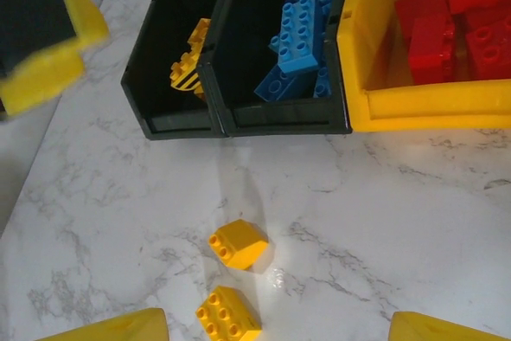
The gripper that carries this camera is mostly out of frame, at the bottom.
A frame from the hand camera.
<question>What left-right shift would put the TCP in line with the yellow bin seen at 385,102?</question>
<answer>It's 7.1 centimeters to the right.</answer>
<question>What left-right shift would put the TCP in line with the blue brick seen at 322,85?</question>
<answer>It's 3.5 centimeters to the right.</answer>
<question>What left-right shift would put the TCP in line with the blue lego seen at 300,47?</question>
<answer>It's 1.6 centimeters to the right.</answer>
<question>What left-right shift would put the TCP in line with the yellow lego seen at 227,321?</question>
<answer>It's 4.0 centimeters to the left.</answer>
<question>How far is the yellow lego seen at 227,321 beyond where the jaws currently end, along the gripper axis?</question>
<answer>12.8 centimeters forward.</answer>
